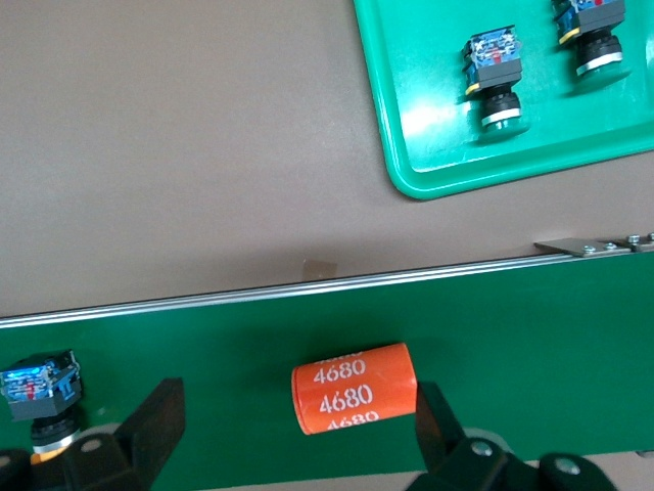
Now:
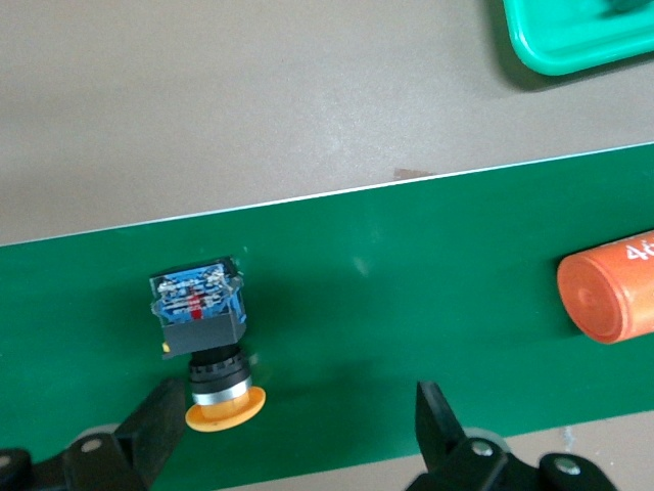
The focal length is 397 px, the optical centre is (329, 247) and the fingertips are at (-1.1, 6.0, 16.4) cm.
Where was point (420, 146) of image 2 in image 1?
[322, 242]
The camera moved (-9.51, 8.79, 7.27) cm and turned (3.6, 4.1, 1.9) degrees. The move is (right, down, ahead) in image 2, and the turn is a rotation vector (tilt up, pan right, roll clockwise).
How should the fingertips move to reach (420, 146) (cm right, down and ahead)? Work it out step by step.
In image 1: (322, 242)
Lens distortion: small
Corrected for the turn = (322, 242) rotated by (-3.6, -4.1, -1.9) degrees = (294, 268)
Shift in x = 294 - 420 = -126 px
Pixels from centre = 294 - 329 = -35 px
Depth = (focal length · move right - pixels from centre · move ahead) / shift = (397 · (-9.51) - (-35) · 7.27) / (-126) = (-3775.47 - (-254.45)) / (-126) = -3521.02 / (-126) = 27.9 cm
Right of the camera = (x - centre x) · depth / focal length = (420 - 329) · 27.9 / 397 = 6.4 cm
Down from the camera = (y - centre y) · depth / focal length = (146 - 247) · 27.9 / 397 = -7.1 cm
Offset = (right, down, depth) - fingertips = (6.4, -7.1, 27.9) - (-1.1, 6.0, 16.4) = (7.5, -13.1, 11.5) cm
Is that point where the fingertips would close? no
